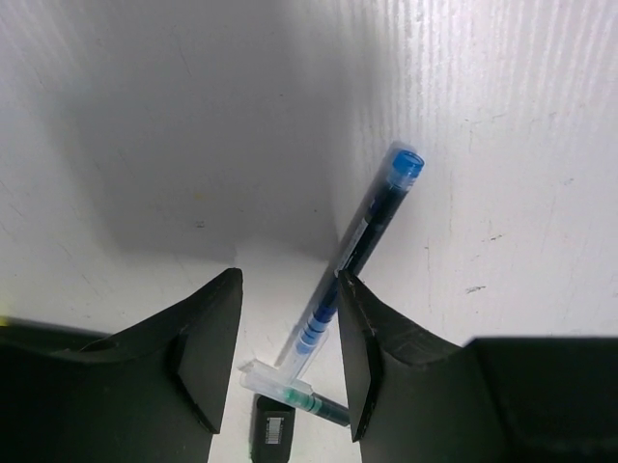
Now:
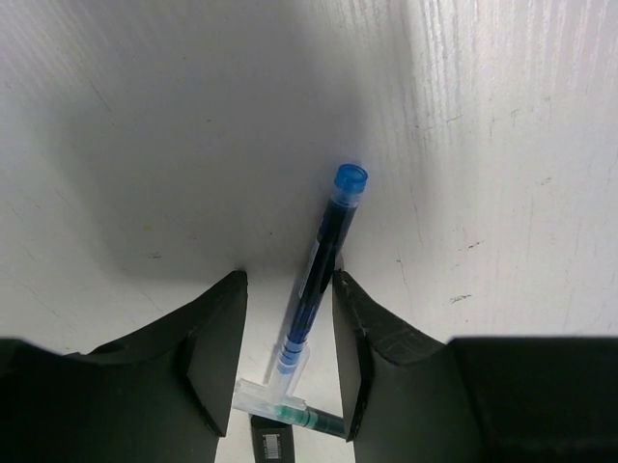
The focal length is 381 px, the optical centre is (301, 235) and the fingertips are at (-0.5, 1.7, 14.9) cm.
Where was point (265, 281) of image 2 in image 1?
[294, 260]
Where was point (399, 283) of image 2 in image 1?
[423, 269]
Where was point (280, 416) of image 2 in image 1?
[287, 399]
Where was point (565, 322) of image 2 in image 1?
[564, 318]
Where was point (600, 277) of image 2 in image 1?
[601, 276]
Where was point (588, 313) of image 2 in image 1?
[586, 311]
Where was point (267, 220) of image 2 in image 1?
[313, 199]
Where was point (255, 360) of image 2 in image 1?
[272, 340]
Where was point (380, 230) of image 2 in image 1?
[417, 216]
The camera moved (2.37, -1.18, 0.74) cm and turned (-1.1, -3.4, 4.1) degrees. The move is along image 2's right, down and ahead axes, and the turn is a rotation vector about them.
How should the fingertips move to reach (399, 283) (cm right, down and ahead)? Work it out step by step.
Same point in image 1: (423, 269)
Lens distortion: small
With the camera's turn undone = (423, 269) rotated by (1.1, 3.4, -4.1) degrees = (450, 252)
Disparity in x = 450 - 399 = 51 px
Pixels from centre = 450 - 301 = 149 px
Depth = (focal length * move right - pixels from centre * move ahead) / disparity = (381 * 2.37 - 149 * 0.74) / 51 = (902.97 - 110.26) / 51 = 792.71 / 51 = 15.5 cm
Right of the camera = (x - centre x) * depth / focal length = (399 - 301) * 15.5 / 381 = 4.0 cm
Down from the camera = (y - centre y) * depth / focal length = (283 - 235) * 15.5 / 381 = 2.0 cm
Offset = (right, down, depth) - fingertips = (4.0, 2.0, 15.5) - (-0.5, 1.7, 14.9) = (4.5, 0.3, 0.6) cm
If I closed now, would that point be between the fingertips? maybe
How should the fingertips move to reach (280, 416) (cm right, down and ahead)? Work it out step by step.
Same point in image 1: (287, 399)
Lens distortion: small
With the camera's turn undone = (287, 399) rotated by (1.1, 3.4, -4.1) degrees = (321, 390)
Disparity in x = 321 - 280 = 41 px
Pixels from centre = 321 - 301 = 20 px
Depth = (focal length * move right - pixels from centre * move ahead) / disparity = (381 * 2.37 - 20 * 0.74) / 41 = (902.97 - 14.8) / 41 = 888.17 / 41 = 21.7 cm
Right of the camera = (x - centre x) * depth / focal length = (280 - 301) * 21.7 / 381 = -1.2 cm
Down from the camera = (y - centre y) * depth / focal length = (416 - 235) * 21.7 / 381 = 10.3 cm
Offset = (right, down, depth) - fingertips = (-1.2, 10.3, 21.7) - (-0.5, 1.7, 14.9) = (-0.7, 8.6, 6.8) cm
If I closed now, would that point be between the fingertips? no
